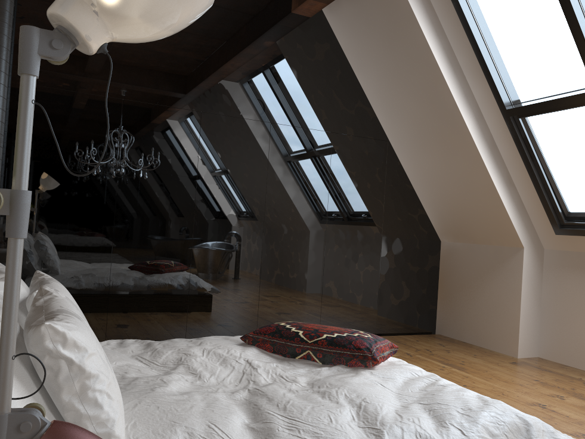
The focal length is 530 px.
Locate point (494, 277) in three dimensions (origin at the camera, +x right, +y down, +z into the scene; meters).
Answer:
(1.94, 0.55, 5.10)

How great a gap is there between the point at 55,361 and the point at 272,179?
12.1ft

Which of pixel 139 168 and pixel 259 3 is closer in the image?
pixel 139 168

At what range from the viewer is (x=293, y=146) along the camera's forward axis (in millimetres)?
5003

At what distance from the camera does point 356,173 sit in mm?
5312

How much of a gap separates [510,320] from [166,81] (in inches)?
148

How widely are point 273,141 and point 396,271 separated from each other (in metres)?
1.90

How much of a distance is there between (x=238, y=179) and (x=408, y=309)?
2322 millimetres

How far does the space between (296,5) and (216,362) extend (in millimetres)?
3607

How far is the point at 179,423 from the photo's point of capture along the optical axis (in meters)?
1.60

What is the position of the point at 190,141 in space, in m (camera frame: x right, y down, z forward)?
(-0.88, -0.68, 4.57)

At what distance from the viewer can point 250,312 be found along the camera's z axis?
15.9ft

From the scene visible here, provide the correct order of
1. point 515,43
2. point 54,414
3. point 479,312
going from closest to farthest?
point 54,414, point 515,43, point 479,312

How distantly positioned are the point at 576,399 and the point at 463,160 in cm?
213

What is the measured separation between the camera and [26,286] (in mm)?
2293

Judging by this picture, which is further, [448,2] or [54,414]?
[448,2]

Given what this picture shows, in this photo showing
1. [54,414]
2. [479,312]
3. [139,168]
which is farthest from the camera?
[479,312]

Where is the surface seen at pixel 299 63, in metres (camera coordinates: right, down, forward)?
(0.06, -1.48, 5.01)

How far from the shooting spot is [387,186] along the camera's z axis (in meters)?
5.48

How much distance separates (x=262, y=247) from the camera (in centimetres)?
488

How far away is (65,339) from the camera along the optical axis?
132cm

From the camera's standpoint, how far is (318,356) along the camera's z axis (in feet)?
8.60

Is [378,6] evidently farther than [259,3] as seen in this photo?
No
